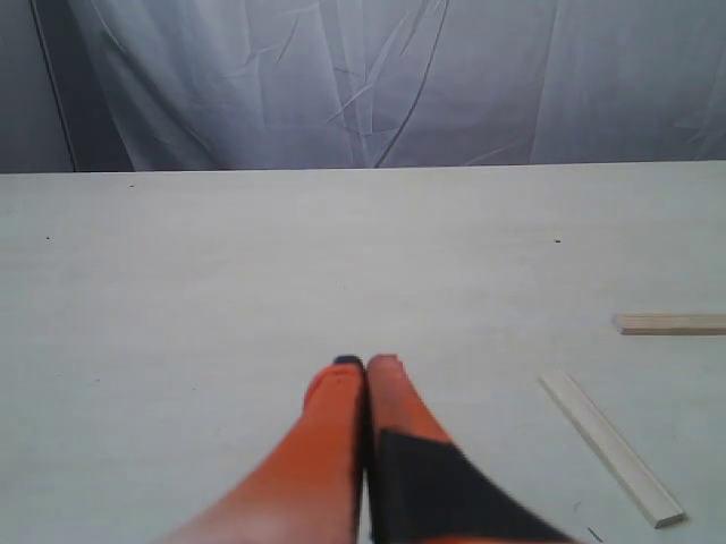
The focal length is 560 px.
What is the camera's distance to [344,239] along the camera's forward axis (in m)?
0.539

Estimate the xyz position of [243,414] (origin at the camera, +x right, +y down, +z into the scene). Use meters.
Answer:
(-0.073, 0.104, 0.348)

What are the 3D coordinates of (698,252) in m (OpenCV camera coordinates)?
(0.318, 0.005, 0.532)

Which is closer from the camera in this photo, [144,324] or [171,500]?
[171,500]

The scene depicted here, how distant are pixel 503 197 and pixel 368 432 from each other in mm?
560

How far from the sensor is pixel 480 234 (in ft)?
1.817

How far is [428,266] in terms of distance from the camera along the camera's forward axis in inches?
19.67

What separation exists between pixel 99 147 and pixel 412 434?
95.6cm

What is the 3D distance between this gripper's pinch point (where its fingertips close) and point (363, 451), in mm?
20

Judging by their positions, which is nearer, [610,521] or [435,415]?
[610,521]

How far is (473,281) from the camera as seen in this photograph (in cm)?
48.0

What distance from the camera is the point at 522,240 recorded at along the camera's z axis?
0.545m

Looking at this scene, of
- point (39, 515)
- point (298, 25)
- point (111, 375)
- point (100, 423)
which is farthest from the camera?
point (298, 25)

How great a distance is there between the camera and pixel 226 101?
804 millimetres

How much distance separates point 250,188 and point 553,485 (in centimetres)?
44.8

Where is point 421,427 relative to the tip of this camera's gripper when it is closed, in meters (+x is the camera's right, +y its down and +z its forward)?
(0.008, -0.004, -0.033)

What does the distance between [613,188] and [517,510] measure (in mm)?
658

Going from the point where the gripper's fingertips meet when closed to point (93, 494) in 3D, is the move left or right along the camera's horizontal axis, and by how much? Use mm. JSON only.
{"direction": "left", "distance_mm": 144}

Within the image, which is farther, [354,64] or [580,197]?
[354,64]

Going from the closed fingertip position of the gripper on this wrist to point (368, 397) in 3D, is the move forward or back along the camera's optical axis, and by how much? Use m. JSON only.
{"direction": "back", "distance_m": 0.022}

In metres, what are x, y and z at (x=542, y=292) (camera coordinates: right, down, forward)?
(0.152, 0.039, 0.469)

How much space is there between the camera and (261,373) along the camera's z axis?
378mm

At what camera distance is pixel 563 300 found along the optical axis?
0.460m

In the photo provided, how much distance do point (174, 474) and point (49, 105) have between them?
728 millimetres

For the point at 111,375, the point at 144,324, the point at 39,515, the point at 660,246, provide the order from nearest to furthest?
1. the point at 39,515
2. the point at 111,375
3. the point at 144,324
4. the point at 660,246

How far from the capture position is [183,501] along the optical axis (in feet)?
0.974

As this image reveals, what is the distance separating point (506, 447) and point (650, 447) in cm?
8.5
